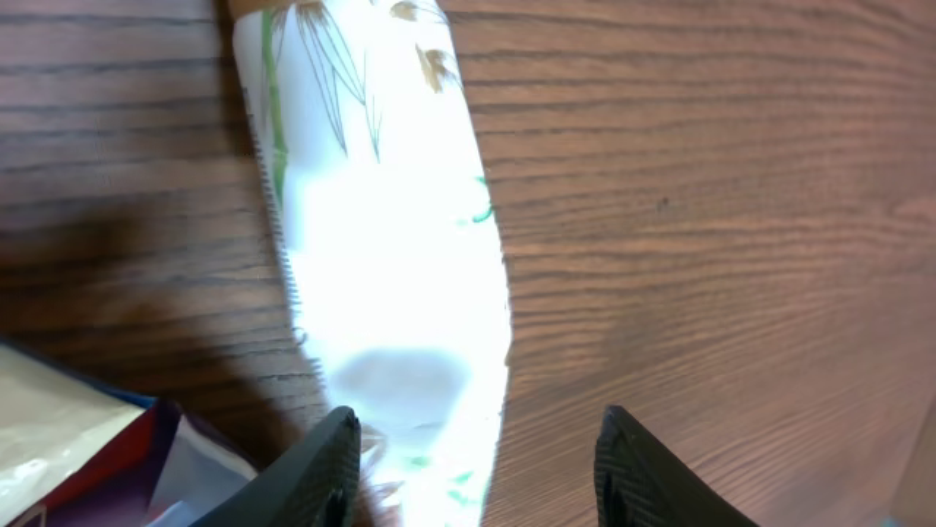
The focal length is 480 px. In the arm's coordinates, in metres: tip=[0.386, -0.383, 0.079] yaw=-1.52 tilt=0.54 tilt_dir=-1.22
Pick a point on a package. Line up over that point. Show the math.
Package: pixel (388, 240)
Spot straight below the gripper: (392, 350)
Offset right in the picture ≈ 0.000 m
Offset up in the picture ≈ 0.031 m
Picture right, in the arm's axes = (cos(yaw), sin(yaw)) = (cos(-1.52), sin(-1.52)) = (0.051, -0.999)
Picture up, in the arm's axes = (-sin(yaw), cos(yaw)) = (0.999, 0.051)
Move = offset right × picture right + offset up × picture up = 0.000 × (0.051, -0.999) + 0.031 × (0.999, 0.051) = (0.031, 0.002) m
New position = tip + move = (0.386, -0.383) + (0.031, 0.002) = (0.417, -0.381) m
Length of the move = √(0.031² + 0.002²) = 0.031 m
Lined up before the move (within 0.02 m)? 0.031 ≥ 0.02, so no
